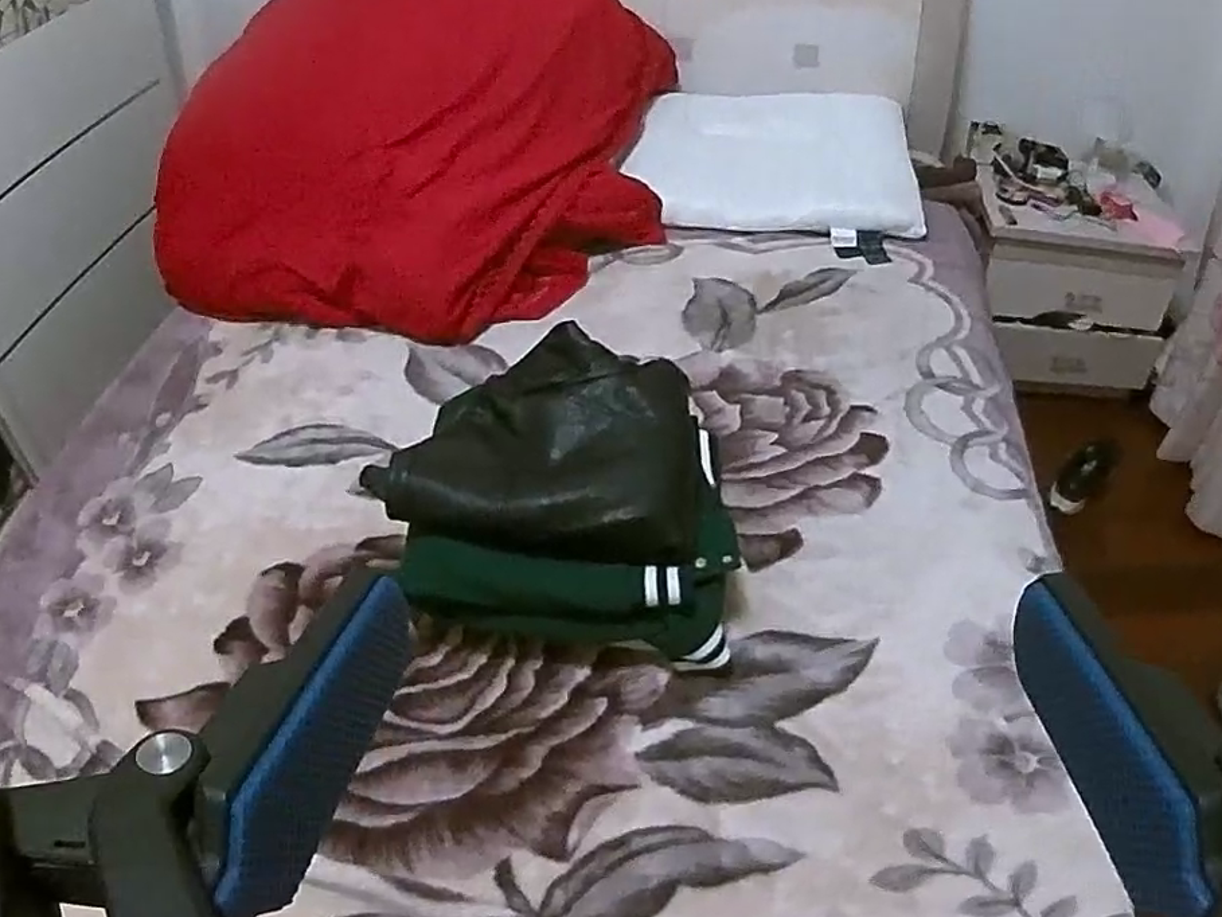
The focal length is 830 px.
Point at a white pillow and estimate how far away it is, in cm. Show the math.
Location: (749, 163)
Edge pixels: (627, 156), (912, 166)
Apparent span = sqrt((912 - 627)^2 + (166 - 156)^2) = 285 px
Physical span: about 56.2 cm
Distance = focal length * physical span / apparent span = 830 * 56.2 / 285 = 163.7 cm
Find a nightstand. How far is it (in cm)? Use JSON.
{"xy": [1054, 266], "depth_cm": 163.4}
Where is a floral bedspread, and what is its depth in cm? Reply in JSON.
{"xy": [793, 916], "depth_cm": 67.6}
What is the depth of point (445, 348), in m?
1.32
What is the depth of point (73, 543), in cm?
100.2
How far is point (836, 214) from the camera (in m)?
1.52
